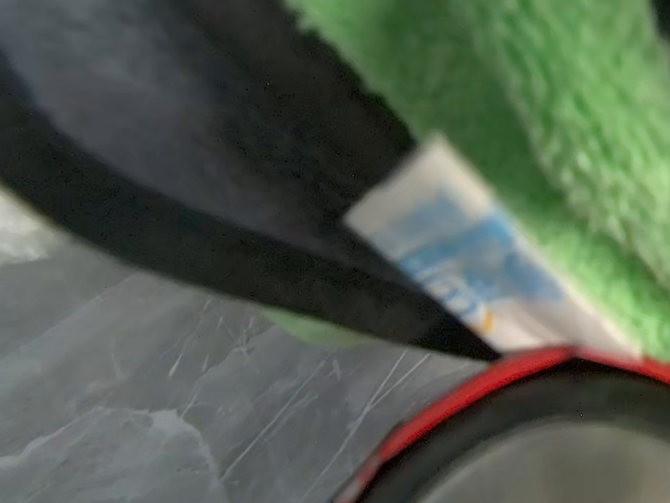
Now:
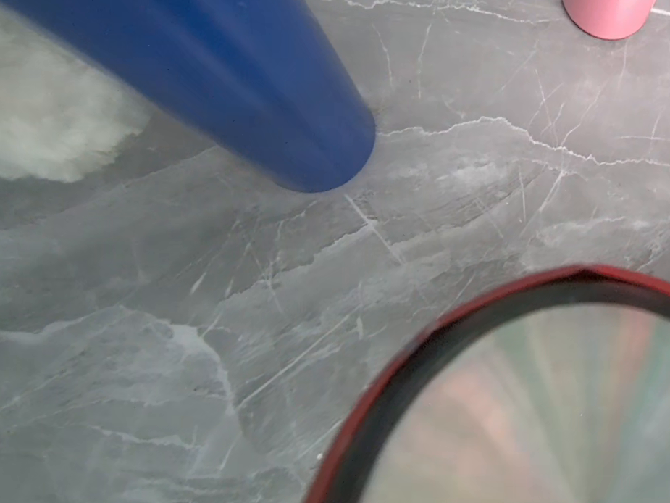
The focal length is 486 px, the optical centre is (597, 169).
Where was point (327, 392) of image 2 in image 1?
[311, 440]
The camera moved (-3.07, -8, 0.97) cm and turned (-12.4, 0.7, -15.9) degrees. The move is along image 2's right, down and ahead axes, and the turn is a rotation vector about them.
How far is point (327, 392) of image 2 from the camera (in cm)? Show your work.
In image 1: (311, 440)
Lens distortion: small, but non-square pixels can throw off triangulation
Depth by eye: about 25.5 cm
